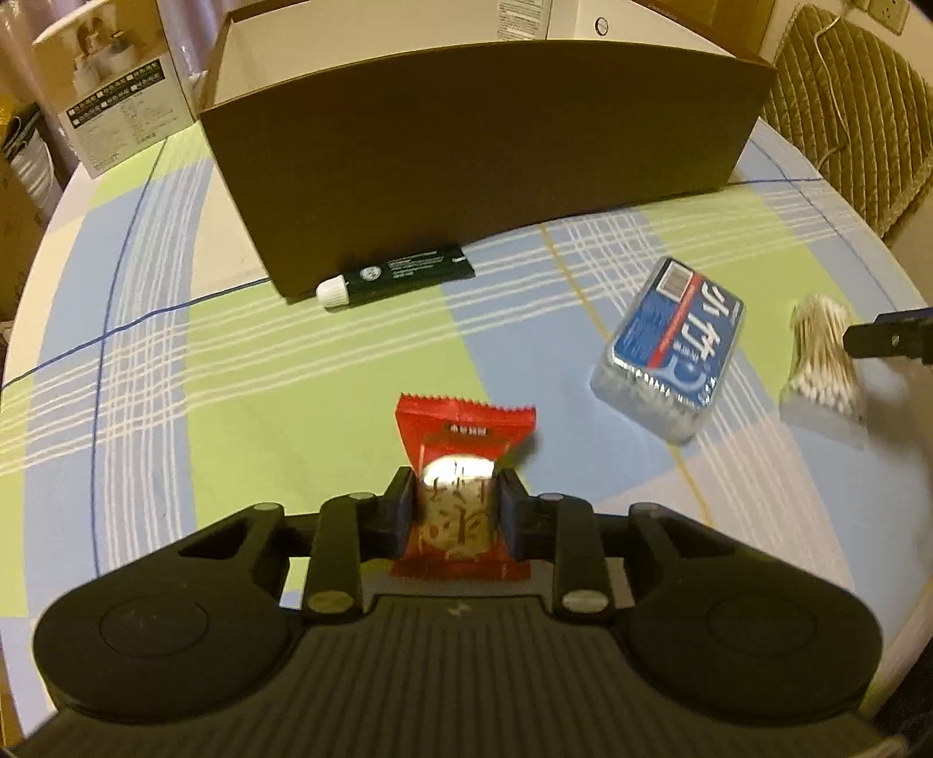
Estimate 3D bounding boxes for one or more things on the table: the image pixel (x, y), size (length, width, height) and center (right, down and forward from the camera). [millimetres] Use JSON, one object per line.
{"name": "blue plastic-wrapped pack", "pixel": [664, 368], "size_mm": [82, 53, 30], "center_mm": [98, -14, 192]}

